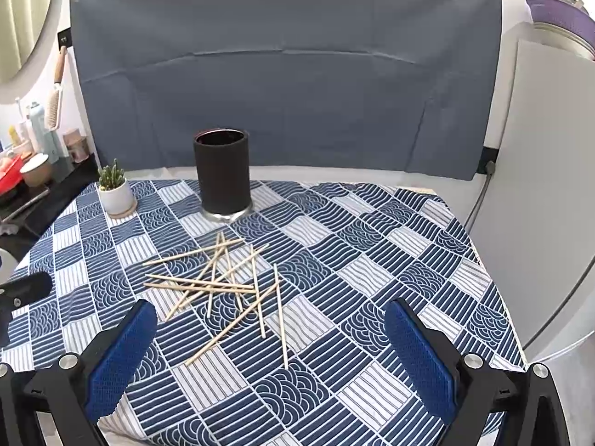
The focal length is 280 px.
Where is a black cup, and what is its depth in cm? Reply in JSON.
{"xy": [220, 149], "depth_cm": 49.0}
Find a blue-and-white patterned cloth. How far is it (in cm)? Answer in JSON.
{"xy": [348, 249], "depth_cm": 49.7}
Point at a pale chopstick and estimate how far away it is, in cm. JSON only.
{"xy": [207, 347], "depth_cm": 34.6}
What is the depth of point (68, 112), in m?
0.68
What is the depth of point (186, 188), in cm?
68.8
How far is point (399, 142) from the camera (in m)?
0.67
